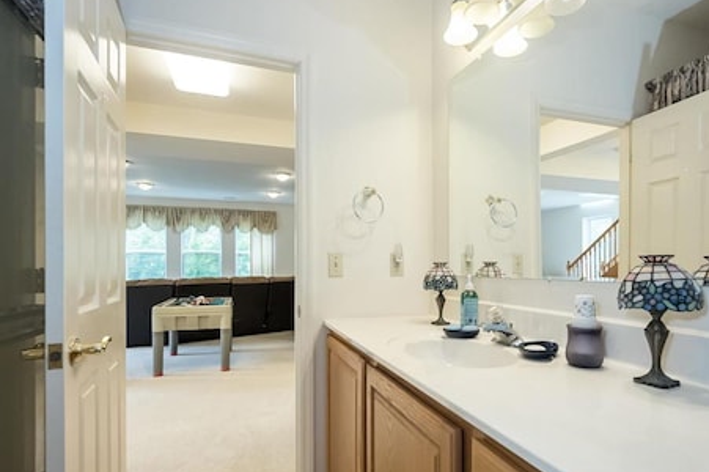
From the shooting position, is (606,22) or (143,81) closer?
(606,22)

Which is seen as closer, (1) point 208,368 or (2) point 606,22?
(2) point 606,22

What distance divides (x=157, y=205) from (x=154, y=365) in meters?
5.36

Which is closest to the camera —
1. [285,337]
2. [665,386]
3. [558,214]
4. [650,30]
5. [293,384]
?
[665,386]

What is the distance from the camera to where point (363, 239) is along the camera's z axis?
6.14 ft

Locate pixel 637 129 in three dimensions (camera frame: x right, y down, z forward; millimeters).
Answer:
(761, -283, 1028)

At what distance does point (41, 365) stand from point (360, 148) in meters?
1.45

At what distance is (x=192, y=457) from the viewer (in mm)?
2329

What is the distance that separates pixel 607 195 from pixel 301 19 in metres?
1.48

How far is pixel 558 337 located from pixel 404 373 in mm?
587

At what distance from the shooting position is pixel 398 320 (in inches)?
69.8

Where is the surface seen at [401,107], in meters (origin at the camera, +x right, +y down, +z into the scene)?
(0.24, -0.62, 1.99)

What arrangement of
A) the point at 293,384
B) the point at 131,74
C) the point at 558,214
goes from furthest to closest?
1. the point at 293,384
2. the point at 131,74
3. the point at 558,214

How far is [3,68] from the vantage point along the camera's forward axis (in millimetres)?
1276

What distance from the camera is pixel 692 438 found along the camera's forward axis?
0.54 meters

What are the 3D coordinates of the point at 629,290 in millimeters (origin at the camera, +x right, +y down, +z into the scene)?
(615, 121, 833)

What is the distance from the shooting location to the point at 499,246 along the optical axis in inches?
62.8

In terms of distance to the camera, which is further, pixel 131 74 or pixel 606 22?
pixel 131 74

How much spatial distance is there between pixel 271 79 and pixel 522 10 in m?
2.05

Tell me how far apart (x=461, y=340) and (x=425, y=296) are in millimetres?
582

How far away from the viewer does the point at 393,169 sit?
6.39 feet

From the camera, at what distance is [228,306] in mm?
4366

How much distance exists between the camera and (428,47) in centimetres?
205
